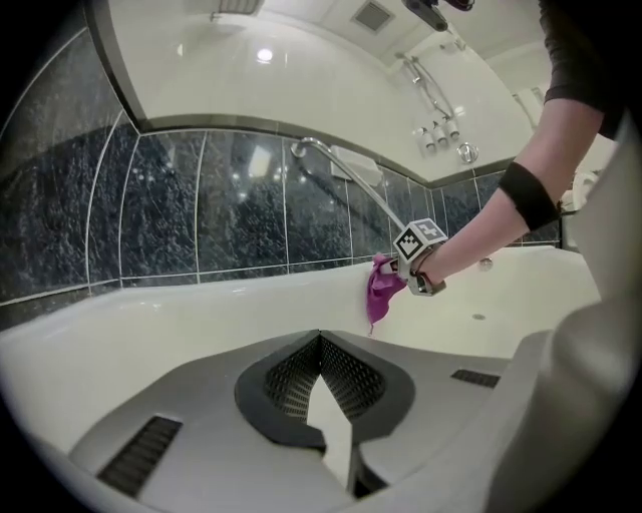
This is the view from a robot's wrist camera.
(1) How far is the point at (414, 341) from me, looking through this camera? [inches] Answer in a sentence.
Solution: Looking through the camera, the point at (414, 341) is about 19.0 inches away.
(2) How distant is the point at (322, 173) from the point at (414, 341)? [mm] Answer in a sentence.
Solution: Between the point at (414, 341) and the point at (322, 173), the distance is 707 millimeters.
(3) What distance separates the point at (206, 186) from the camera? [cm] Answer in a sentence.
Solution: In camera coordinates, the point at (206, 186) has a depth of 31.1 centimeters.
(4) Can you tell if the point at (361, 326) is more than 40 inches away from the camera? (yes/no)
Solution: No.
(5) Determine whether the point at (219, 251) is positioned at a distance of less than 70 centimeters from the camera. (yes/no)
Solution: Yes.
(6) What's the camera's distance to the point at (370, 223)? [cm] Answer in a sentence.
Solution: In this image, the depth of the point at (370, 223) is roughly 56.1 centimeters.
